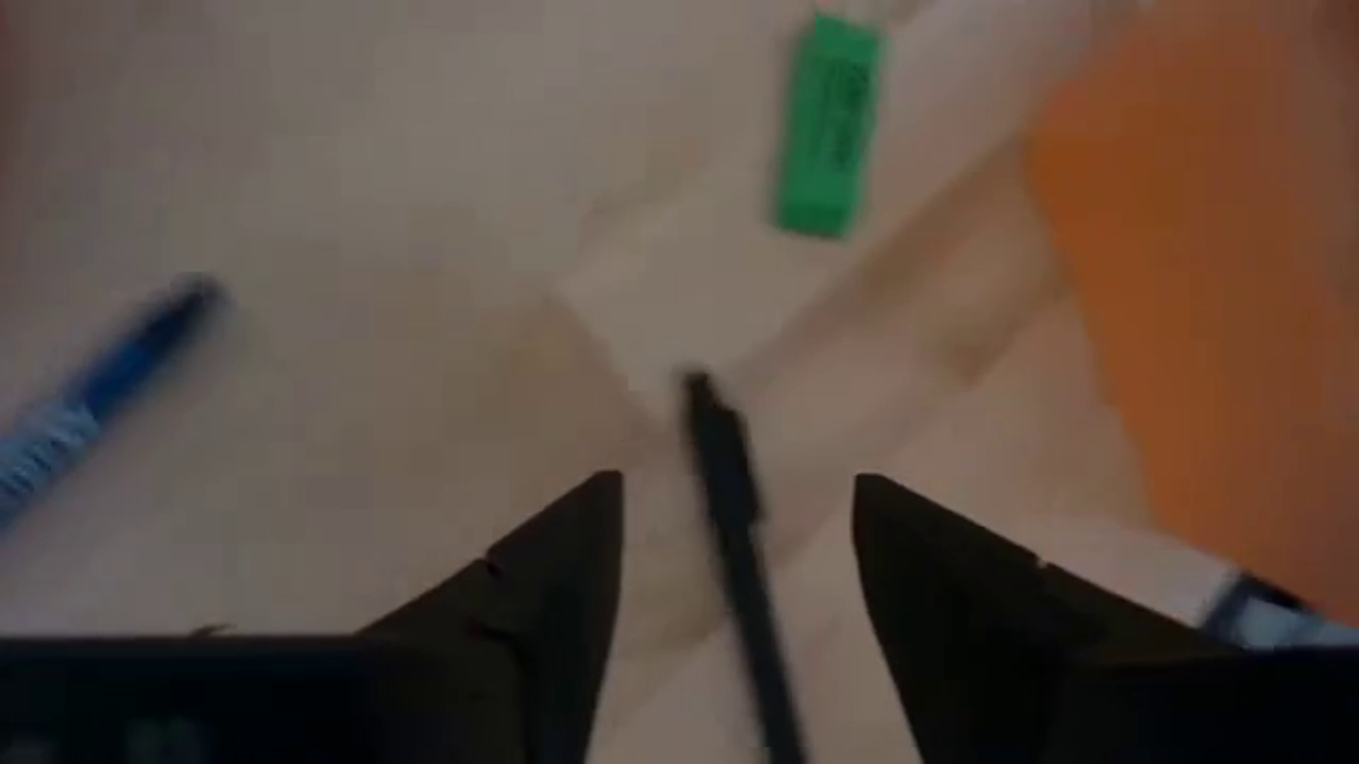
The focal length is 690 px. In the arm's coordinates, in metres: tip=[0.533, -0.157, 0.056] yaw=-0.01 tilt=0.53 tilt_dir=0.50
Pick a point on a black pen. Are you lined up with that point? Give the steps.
Black pen: at (714, 423)
Spot straight below the gripper: (616, 449)
Gap right in the picture ~ 0.023 m
Gap up in the picture ~ 0.005 m
Picture right, in the arm's axes = (cos(yaw), sin(yaw)) = (cos(-0.01), sin(-0.01)) = (1.000, -0.010)
Picture up, in the arm's axes = (-sin(yaw), cos(yaw)) = (0.010, 1.000)
Move = gap right * picture right + gap up * picture up = 0.023 * (1.000, -0.010) + 0.005 * (0.010, 1.000) = (0.023, 0.005) m
Target = tip + move = (0.533, -0.157) + (0.023, 0.005) = (0.556, -0.152) m
Length of the move = sqrt(0.023**2 + 0.005**2) = 0.024 m
Lined up (within 0.02 m)? 0.024 >= 0.02, so no
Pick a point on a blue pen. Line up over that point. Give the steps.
Blue pen: at (64, 423)
Spot straight below the gripper: (616, 449)
Gap right in the picture ~ -0.100 m
Gap up in the picture ~ 0.013 m
Picture right, in the arm's axes = (cos(yaw), sin(yaw)) = (cos(-0.01), sin(-0.01)) = (1.000, -0.010)
Picture up, in the arm's axes = (-sin(yaw), cos(yaw)) = (0.010, 1.000)
Move = gap right * picture right + gap up * picture up = -0.100 * (1.000, -0.010) + 0.013 * (0.010, 1.000) = (-0.100, 0.014) m
Target = tip + move = (0.533, -0.157) + (-0.100, 0.014) = (0.433, -0.143) m
Length of the move = sqrt((-0.100)**2 + 0.014**2) = 0.101 m
Lined up already (within 0.02 m)? 0.101 >= 0.02, so no
